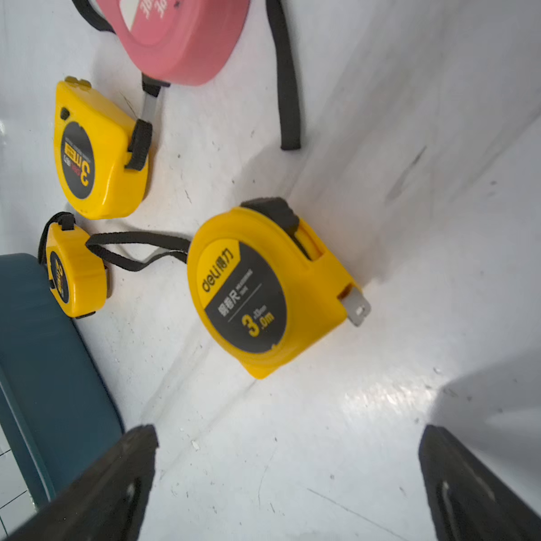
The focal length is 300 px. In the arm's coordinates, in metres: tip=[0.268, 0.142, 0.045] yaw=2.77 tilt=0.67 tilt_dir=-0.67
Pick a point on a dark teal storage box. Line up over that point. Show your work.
Dark teal storage box: pixel (48, 395)
Where the gripper would land: (340, 388)
Offset right in the image: about -0.247 m
Offset up in the image: about -0.092 m
Image right, in the arm's axes = (cos(yaw), sin(yaw)) = (cos(2.77), sin(2.77)) = (-0.932, 0.363)
Image up, in the arm's axes = (-sin(yaw), cos(yaw)) = (-0.363, -0.932)
Move = offset right * image right + offset up * image up = -0.247 * (-0.932, 0.363) + (-0.092) * (-0.363, -0.932) = (0.264, -0.004) m
Goal = tip + move = (0.268, 0.142) + (0.264, -0.004) = (0.532, 0.138) m
Length of the move = sqrt(0.264^2 + (-0.004)^2) = 0.264 m
Lined up before the move (within 0.02 m)? 0.264 >= 0.02, so no
